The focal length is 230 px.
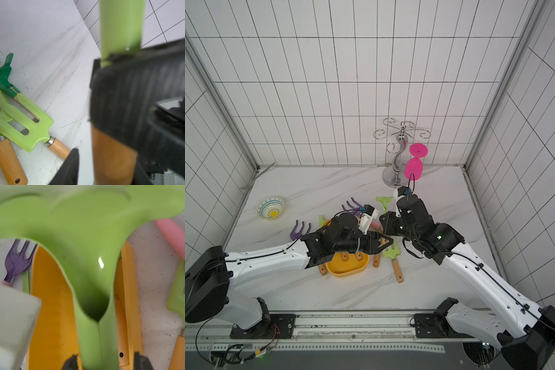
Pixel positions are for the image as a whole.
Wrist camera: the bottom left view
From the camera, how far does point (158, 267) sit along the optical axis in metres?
0.340

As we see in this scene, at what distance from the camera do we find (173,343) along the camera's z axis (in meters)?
0.316

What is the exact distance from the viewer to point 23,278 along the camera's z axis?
0.485 m

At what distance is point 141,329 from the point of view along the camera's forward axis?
0.337 metres

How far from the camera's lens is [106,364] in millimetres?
76

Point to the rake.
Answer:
(90, 230)

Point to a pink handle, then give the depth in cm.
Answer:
(179, 241), 30.5 cm
